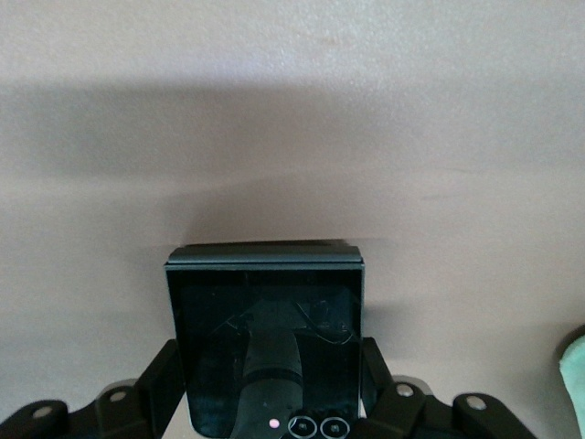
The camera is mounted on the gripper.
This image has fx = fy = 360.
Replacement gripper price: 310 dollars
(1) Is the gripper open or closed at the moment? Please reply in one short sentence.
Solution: The gripper is partly open, with its two black fingers on either side of a dark glossy object.
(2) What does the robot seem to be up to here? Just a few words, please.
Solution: Grasping a handheld device
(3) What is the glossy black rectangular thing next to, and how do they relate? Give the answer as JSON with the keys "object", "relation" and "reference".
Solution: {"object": "glossy black rectangular device", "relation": "between", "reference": "the two black gripper fingers"}
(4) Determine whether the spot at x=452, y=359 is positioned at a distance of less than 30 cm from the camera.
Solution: yes
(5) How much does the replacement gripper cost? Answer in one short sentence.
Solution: The replacement gripper costs 310 dollars.
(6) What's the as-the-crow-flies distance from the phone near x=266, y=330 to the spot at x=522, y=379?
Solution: 13.0 cm
